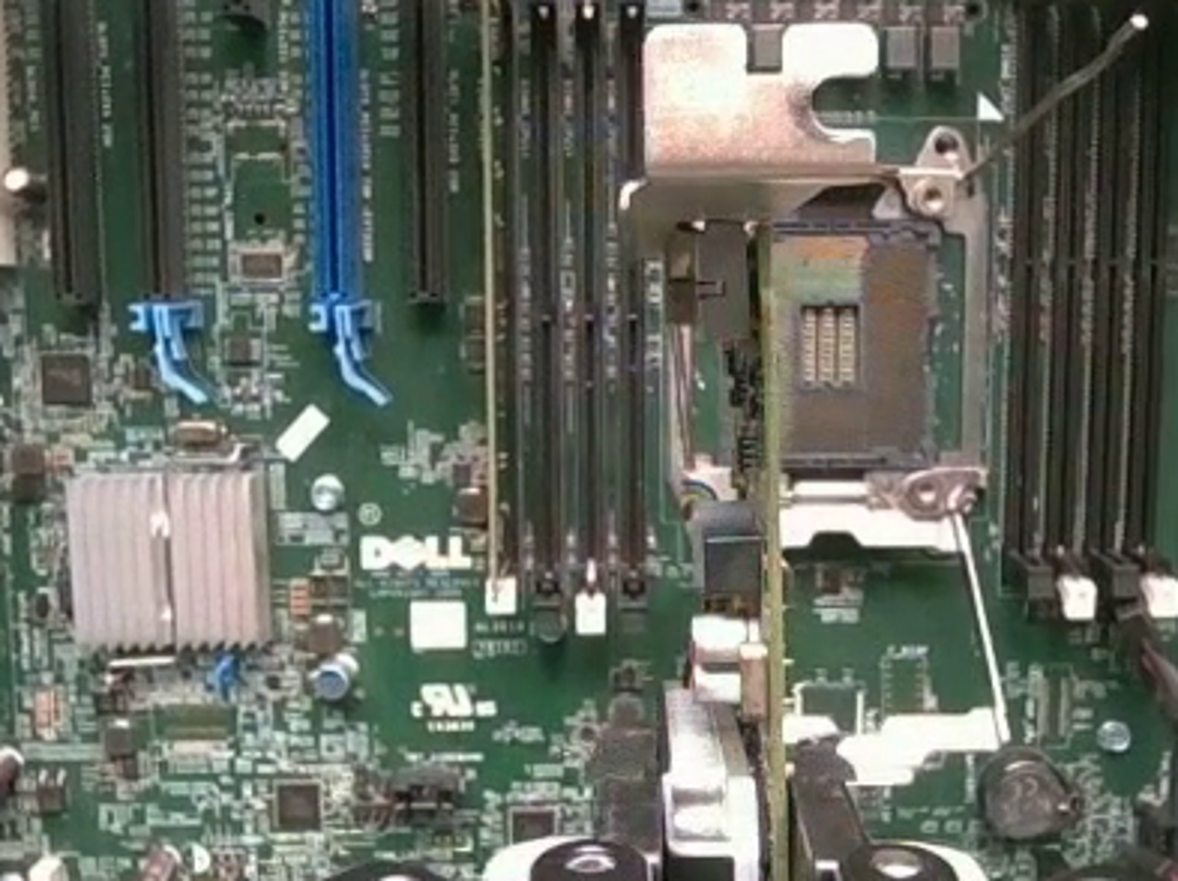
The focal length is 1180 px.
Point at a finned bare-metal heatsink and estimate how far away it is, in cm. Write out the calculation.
Location: (163, 543)
Edge pixels: (69, 565), (264, 556)
Apparent span = √((264 - 69)² + (565 - 556)²) = 195 px
Physical span ≈ 4.6 cm
Distance from the camera = focal length × physical span / apparent span = 1180 × 4.6 / 195 = 27.8 cm
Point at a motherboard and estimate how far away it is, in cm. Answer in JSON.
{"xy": [589, 124], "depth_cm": 27.4}
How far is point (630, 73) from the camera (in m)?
0.275
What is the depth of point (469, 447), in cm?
28.5
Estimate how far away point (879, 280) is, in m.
0.282
